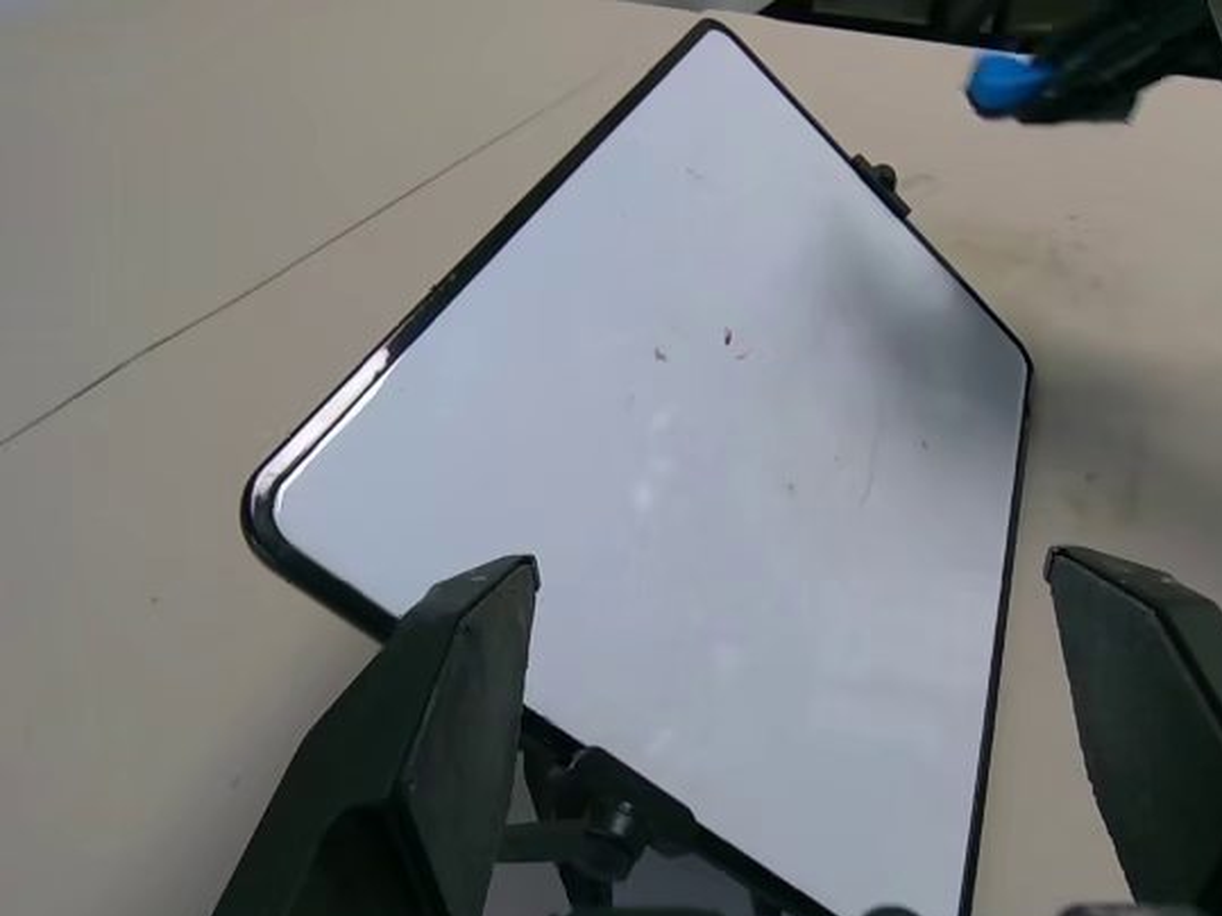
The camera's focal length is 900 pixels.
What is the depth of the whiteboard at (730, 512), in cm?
24.8
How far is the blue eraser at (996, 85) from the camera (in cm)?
32.7
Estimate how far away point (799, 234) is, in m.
0.313
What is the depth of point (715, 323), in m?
0.265
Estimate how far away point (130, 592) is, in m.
0.303
